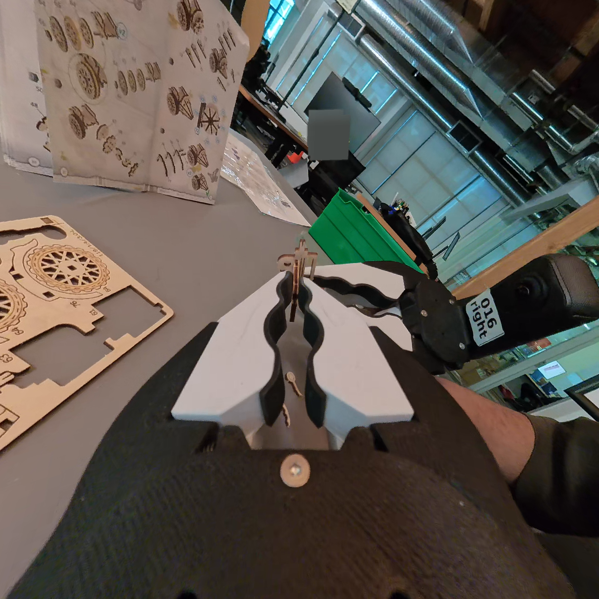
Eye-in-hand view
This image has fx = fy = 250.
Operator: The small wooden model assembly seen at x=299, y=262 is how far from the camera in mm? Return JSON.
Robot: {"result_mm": 151}
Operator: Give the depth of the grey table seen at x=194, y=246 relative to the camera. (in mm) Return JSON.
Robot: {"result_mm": 232}
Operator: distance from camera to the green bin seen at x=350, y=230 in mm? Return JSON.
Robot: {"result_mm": 473}
